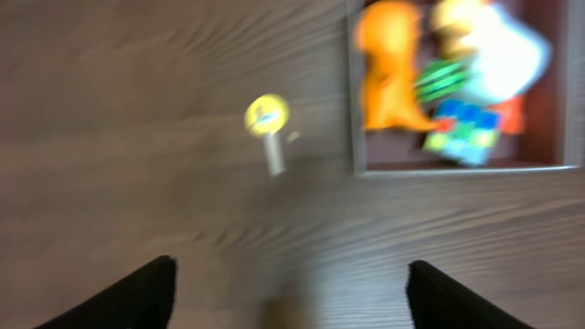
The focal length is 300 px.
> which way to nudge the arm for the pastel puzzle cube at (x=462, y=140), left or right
Right.
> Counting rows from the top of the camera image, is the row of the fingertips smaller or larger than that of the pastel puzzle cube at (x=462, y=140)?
Larger.
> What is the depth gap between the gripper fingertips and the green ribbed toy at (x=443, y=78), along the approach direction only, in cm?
24.2 cm.
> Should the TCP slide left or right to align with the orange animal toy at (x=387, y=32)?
Right.
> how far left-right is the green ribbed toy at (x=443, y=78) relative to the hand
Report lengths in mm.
Right: 154 mm.
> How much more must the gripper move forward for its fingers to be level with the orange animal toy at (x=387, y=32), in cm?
26.1 cm.
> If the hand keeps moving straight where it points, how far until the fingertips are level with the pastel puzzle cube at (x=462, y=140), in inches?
8.4 in.
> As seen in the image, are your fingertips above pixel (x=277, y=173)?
No.
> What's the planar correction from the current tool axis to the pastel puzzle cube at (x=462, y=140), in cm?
Right: 17.3 cm, down: 3.8 cm.
